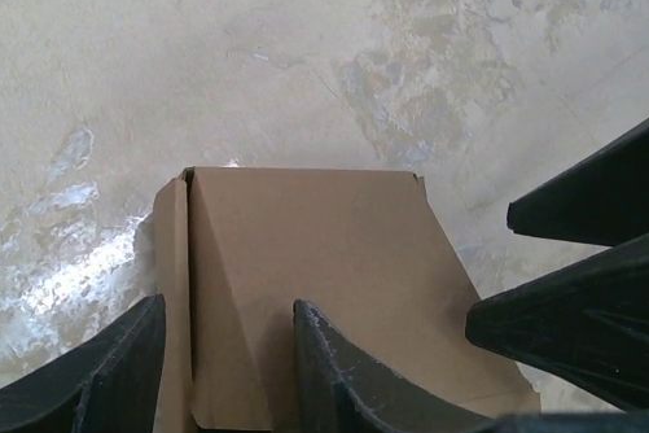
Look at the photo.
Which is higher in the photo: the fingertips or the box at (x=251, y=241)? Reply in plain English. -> In the photo, the box at (x=251, y=241) appears higher than the fingertips.
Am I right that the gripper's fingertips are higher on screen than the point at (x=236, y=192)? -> No.
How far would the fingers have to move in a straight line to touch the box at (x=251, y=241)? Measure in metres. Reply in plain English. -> The distance from the fingertips to the box at (x=251, y=241) is 0.03 m.
